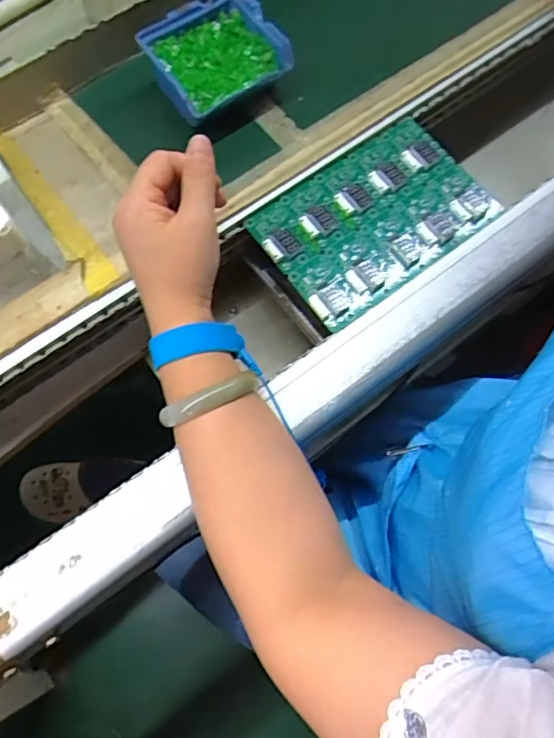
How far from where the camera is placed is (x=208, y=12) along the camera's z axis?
48.5 centimetres

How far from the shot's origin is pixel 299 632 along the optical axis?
0.31 metres

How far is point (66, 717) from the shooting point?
42.09 inches

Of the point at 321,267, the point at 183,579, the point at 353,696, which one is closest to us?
the point at 353,696

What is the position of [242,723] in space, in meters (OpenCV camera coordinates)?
(-0.068, 0.707, 1.108)

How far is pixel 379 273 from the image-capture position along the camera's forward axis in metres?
0.45

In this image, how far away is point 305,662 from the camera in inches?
11.87

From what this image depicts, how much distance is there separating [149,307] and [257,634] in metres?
0.21

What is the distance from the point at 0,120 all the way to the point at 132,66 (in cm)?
12.9

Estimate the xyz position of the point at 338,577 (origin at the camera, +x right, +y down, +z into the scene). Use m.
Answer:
(0.036, 0.122, 0.324)

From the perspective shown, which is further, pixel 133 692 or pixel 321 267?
pixel 133 692

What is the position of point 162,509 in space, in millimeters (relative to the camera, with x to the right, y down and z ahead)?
(-80, 98, 388)

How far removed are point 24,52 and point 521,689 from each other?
0.80 meters

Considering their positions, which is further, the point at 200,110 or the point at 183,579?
the point at 183,579

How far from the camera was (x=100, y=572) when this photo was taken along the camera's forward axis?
0.38m

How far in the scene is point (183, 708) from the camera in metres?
1.09

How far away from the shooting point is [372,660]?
288mm

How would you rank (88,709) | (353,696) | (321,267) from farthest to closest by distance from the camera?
1. (88,709)
2. (321,267)
3. (353,696)

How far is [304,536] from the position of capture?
1.095ft

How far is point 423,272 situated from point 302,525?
0.754 ft

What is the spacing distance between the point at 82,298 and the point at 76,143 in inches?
6.36

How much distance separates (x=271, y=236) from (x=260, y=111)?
130mm

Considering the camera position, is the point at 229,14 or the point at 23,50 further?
the point at 23,50
